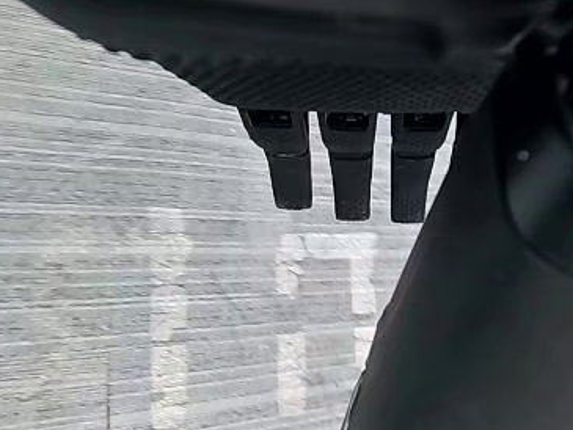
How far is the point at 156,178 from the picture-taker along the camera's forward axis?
631 mm

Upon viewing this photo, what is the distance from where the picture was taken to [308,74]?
75 mm

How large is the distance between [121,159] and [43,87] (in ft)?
0.37

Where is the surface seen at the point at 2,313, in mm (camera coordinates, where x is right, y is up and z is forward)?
(-288, -104, 551)

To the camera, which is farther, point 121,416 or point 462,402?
point 121,416

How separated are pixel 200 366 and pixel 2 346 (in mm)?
203

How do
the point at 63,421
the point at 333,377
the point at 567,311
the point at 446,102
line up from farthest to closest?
the point at 333,377, the point at 63,421, the point at 446,102, the point at 567,311

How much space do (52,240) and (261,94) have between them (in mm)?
558

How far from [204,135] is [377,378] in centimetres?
61.9

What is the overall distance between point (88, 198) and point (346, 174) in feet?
1.66

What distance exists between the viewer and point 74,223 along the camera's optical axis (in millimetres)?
592

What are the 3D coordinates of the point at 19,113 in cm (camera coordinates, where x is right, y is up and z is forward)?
(-29.1, 11.1, 60.8)

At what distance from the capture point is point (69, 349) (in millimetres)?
558

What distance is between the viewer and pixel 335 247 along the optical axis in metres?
0.72

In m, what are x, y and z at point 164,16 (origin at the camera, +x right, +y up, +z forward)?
(-0.012, 0.020, 0.052)

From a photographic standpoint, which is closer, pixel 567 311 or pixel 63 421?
pixel 567 311

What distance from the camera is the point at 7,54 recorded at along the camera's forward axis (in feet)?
2.04

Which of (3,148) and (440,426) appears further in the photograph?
(3,148)

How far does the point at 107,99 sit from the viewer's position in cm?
64.0

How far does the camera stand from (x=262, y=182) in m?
0.67

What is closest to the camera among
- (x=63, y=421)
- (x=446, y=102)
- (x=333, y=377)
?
(x=446, y=102)

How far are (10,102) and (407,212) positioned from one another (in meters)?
0.57

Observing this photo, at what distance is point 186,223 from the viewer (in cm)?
62.6
